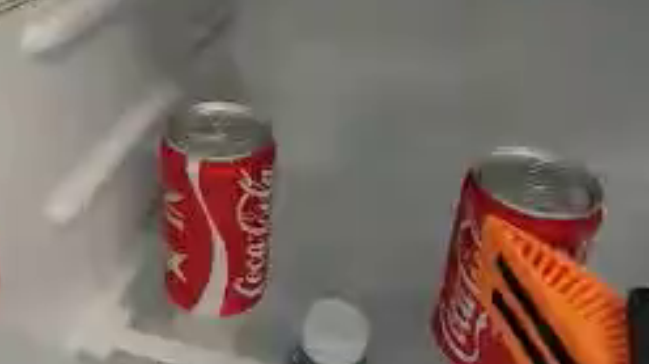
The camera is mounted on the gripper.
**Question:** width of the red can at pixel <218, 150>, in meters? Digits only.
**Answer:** 0.053

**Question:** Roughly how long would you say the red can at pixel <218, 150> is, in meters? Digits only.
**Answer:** 0.110

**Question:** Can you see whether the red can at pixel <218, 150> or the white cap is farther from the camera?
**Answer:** white cap

